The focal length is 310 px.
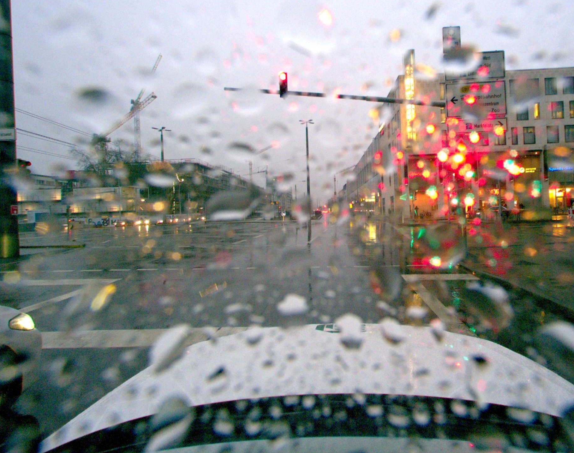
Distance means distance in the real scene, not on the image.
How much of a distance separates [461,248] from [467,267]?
3.21 m

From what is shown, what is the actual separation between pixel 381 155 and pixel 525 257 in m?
53.5

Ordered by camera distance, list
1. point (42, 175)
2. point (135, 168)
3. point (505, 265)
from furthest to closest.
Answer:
point (135, 168) → point (42, 175) → point (505, 265)

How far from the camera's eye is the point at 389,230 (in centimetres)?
5400

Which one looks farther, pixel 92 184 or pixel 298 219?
pixel 92 184

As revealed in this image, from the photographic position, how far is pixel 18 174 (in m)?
11.8

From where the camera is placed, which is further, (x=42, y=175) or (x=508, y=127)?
(x=42, y=175)

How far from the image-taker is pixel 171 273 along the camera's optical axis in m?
7.90

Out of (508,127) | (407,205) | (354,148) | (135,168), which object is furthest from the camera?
(135,168)

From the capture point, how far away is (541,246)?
878cm

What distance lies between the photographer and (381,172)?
58.9 meters

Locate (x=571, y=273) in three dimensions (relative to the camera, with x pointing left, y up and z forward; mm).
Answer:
(-5715, -952, 5350)

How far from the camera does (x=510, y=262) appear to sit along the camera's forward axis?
700 centimetres

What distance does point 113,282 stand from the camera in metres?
7.30

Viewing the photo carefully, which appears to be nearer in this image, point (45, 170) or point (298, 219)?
point (45, 170)

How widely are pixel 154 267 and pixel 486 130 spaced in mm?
11062

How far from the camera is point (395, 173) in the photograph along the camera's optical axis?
46967mm

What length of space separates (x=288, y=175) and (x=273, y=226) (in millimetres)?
6653

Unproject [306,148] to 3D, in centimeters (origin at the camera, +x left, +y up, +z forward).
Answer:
(-329, 1157, 4553)

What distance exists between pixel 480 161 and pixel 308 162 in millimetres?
26950

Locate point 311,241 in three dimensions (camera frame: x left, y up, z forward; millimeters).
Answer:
(-1262, -675, 14533)

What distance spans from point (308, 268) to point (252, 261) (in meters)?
1.89

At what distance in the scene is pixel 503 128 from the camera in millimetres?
9120
